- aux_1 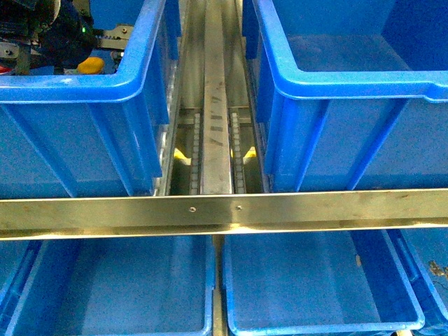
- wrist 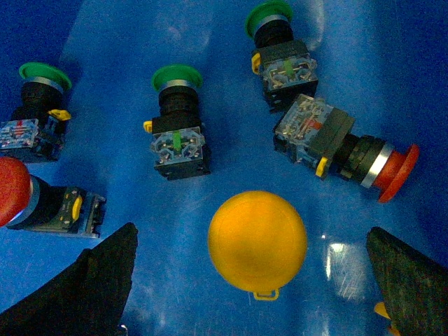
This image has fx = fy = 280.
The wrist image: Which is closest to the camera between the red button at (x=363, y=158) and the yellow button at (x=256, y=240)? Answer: It's the yellow button.
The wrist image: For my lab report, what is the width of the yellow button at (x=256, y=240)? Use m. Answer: About 0.037 m across.
